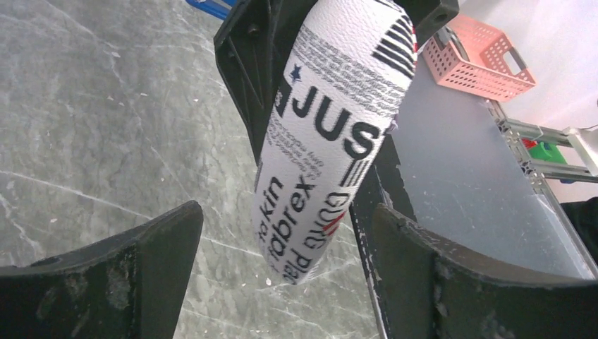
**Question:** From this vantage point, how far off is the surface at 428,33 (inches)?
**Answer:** Estimated at 7.0 in.

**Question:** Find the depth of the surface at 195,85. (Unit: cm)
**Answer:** Its depth is about 44.5 cm.

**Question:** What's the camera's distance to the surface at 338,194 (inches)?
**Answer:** Maybe 5.0 in.

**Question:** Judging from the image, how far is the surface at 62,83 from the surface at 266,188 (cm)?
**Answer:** 36.6 cm or so.

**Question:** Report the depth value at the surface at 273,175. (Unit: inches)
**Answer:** It's roughly 5.7 in from the lens.

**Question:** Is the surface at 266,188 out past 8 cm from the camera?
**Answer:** Yes.

